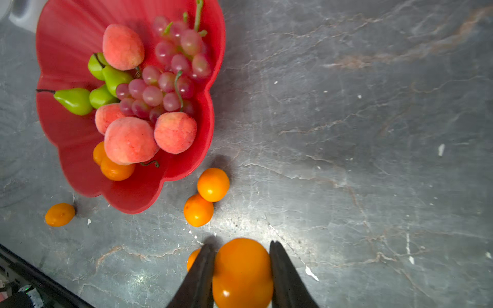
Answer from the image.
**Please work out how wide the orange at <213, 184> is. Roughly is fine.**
3 centimetres

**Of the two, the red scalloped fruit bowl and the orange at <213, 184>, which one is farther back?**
the red scalloped fruit bowl

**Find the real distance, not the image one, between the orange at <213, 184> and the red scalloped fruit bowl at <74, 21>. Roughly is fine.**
25 centimetres

